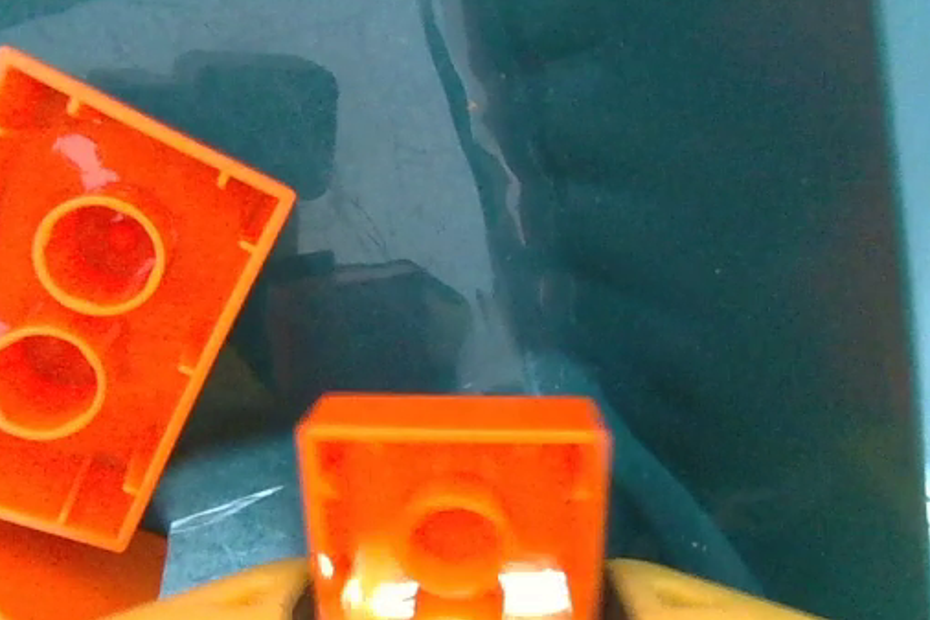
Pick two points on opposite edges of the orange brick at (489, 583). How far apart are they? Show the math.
Physical size ≈ 3.3 cm
Edge pixels: (313, 583), (601, 583)
Size in the image = 601 − 313 = 288 px
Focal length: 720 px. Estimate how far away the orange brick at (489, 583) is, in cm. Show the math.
Depth = focal length × physical size ÷ size in the image = 720 × 3.3 ÷ 288 = 8.2 cm
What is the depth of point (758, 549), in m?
0.091
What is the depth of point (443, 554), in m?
0.084
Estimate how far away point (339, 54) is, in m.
0.102
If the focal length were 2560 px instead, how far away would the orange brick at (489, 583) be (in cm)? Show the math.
Depth = focal length × physical size ÷ size in the image = 2560 × 3.3 ÷ 288 = 29.3 cm
